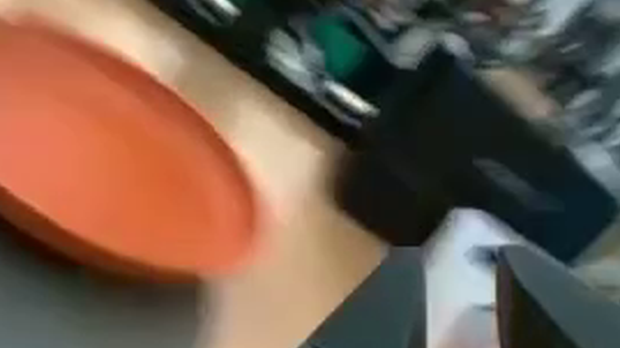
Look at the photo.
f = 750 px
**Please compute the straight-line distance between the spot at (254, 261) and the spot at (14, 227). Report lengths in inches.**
~5.8 inches.

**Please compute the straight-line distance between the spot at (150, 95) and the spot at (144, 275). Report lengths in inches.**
~5.9 inches.

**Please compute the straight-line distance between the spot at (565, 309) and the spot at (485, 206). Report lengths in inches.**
~21.9 inches.

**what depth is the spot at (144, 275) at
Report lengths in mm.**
~358 millimeters.

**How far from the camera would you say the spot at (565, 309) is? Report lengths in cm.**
~8.0 centimeters.

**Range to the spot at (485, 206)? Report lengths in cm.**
~62.3 centimeters.

